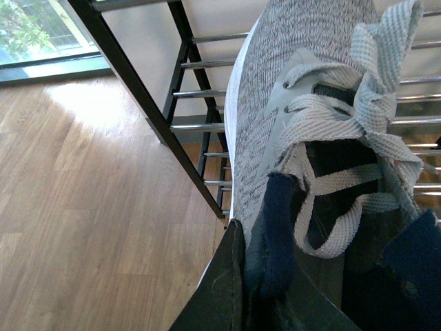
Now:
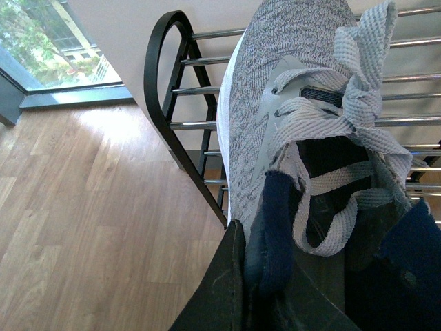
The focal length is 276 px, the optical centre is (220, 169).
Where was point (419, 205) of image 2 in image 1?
on the gripper
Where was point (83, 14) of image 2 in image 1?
out of view
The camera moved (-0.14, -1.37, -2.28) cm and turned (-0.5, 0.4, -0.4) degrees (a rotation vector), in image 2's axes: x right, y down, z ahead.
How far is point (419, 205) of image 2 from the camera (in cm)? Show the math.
Match in image 1: it moves with the camera, so can't triangulate
Depth by eye ≈ 8.5 cm
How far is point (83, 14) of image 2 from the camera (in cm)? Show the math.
Match in image 1: out of view, so can't triangulate
Depth by eye ≈ 41.5 cm
